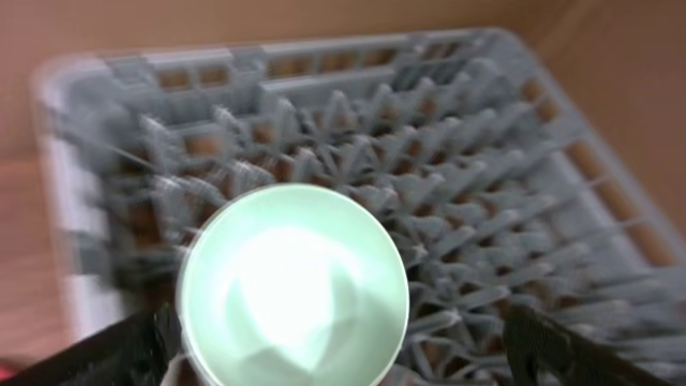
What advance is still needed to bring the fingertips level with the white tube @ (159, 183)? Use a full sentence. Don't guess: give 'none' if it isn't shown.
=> none
